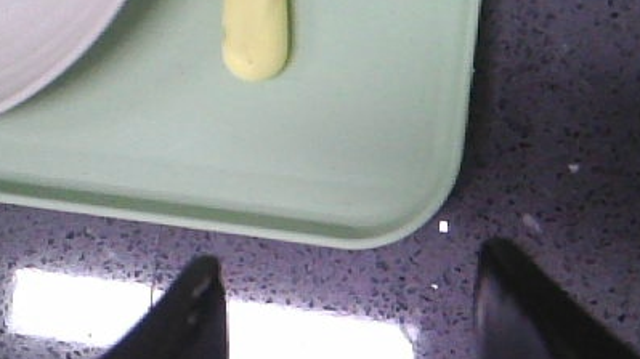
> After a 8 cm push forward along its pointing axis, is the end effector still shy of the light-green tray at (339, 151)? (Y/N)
Y
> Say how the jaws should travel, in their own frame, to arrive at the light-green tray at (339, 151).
left: 0.5 cm, down: 3.9 cm and forward: 13.8 cm
